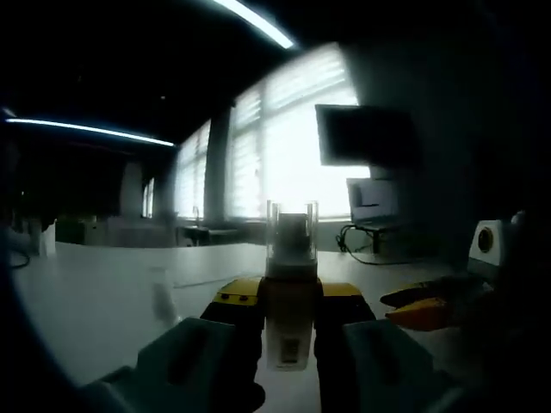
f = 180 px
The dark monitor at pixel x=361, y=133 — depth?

89.8 centimetres

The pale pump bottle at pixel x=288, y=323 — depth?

9.2 centimetres

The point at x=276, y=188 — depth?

179.1 centimetres

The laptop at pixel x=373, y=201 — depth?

89.1 centimetres

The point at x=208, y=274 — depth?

50.1 centimetres

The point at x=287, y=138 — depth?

175.0 centimetres

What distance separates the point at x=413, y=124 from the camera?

87.9 centimetres

